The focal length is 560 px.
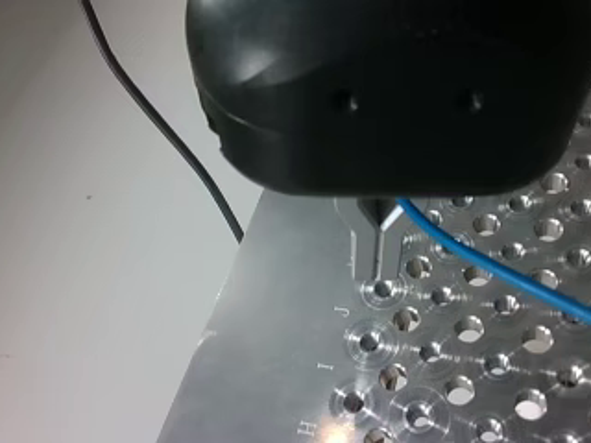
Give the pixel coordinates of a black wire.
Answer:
(163,128)

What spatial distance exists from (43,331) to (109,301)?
140mm

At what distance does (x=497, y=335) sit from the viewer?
17.1cm

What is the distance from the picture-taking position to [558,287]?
17.3 cm

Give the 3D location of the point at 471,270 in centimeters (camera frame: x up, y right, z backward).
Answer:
(-1.7, 6.0, -18.7)

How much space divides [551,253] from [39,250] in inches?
48.24

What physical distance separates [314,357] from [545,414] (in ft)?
0.238

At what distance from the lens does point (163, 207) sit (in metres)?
1.178

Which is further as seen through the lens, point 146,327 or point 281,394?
point 146,327

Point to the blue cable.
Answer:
(529, 285)

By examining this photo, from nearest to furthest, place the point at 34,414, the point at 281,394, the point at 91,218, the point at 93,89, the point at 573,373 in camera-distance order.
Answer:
the point at 573,373, the point at 281,394, the point at 34,414, the point at 91,218, the point at 93,89

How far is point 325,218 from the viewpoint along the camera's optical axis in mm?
218

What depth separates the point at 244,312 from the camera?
0.205 meters

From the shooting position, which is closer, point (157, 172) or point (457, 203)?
point (457, 203)

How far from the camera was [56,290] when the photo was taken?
3.780ft

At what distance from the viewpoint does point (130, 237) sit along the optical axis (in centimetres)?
116.5

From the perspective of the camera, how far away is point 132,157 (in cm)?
129.5

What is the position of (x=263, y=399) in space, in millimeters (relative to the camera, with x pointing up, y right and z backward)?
(-58, -11, -183)

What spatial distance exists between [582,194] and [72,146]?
1.364 metres
